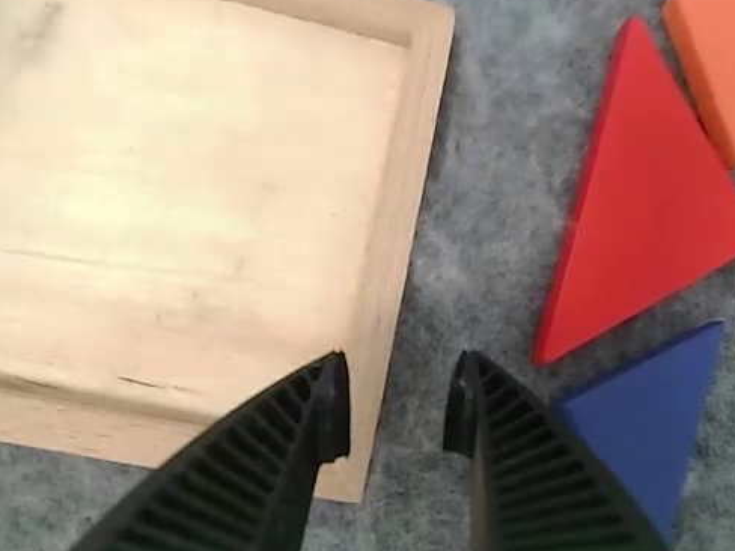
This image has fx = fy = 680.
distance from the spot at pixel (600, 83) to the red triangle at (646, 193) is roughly 3 cm
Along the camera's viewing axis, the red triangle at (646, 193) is 17 cm out.
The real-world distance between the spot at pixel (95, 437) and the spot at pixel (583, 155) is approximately 14 cm.
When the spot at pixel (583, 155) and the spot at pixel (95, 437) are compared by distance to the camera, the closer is the spot at pixel (95, 437).
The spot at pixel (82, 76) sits 17 cm from the camera.
